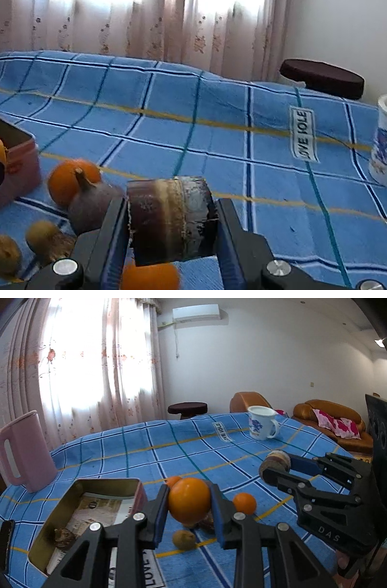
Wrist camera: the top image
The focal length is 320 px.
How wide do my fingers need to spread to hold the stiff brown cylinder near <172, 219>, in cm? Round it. Maybe 3 cm.
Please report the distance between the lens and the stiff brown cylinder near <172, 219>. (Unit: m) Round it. Approximately 0.10 m.
